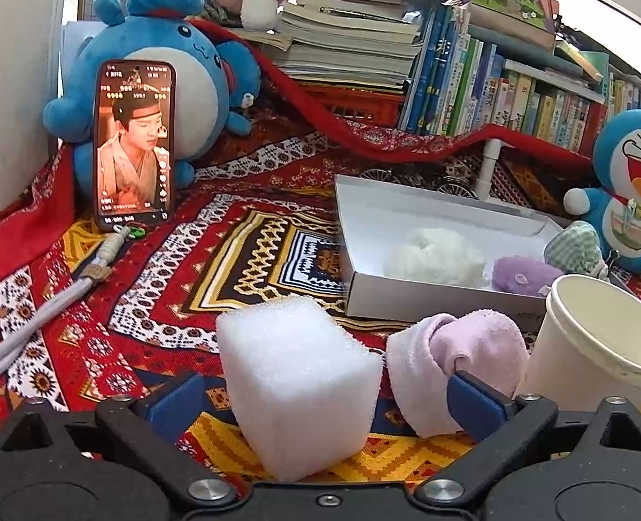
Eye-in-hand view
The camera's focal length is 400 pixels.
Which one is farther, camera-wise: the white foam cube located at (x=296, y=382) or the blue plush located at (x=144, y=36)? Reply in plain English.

That would be the blue plush.

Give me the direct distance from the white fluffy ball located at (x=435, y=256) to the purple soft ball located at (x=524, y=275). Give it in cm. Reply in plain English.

roughly 9.5 cm

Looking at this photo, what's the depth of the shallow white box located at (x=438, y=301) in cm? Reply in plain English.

That's 26.4 cm.

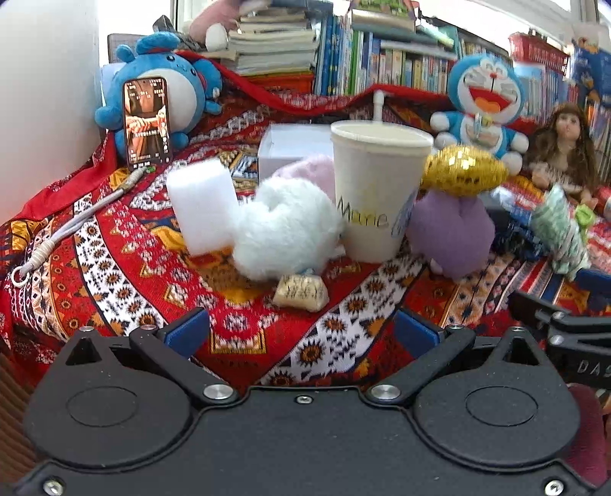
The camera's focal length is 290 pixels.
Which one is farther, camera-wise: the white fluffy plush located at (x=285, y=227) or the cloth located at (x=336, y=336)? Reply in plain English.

That would be the white fluffy plush.

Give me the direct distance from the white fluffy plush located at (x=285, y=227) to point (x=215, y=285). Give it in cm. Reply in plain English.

roughly 6.2 cm

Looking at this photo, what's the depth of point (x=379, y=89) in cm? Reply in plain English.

That's 54.4 cm.

